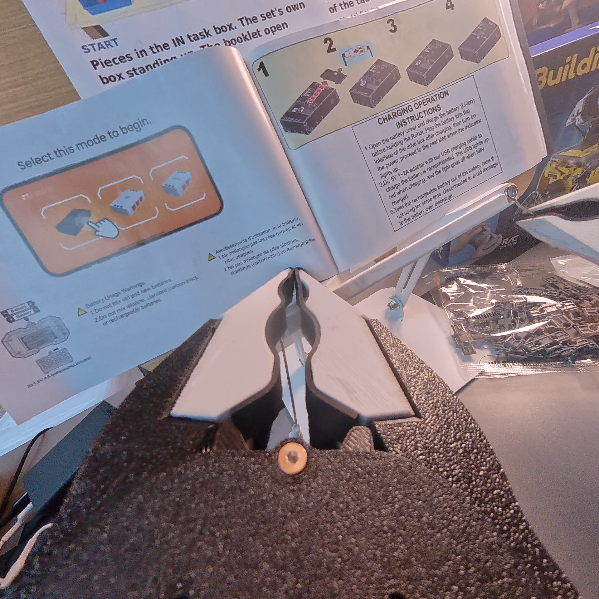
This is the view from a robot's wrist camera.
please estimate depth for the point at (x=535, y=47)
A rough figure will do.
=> 10in
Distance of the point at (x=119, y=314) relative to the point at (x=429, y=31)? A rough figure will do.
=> 10in
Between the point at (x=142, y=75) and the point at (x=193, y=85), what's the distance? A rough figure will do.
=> 1in
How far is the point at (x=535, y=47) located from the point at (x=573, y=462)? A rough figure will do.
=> 15in
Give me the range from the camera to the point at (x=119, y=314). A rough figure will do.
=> 5in
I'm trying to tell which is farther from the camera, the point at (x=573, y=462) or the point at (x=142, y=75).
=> The point at (x=573, y=462)
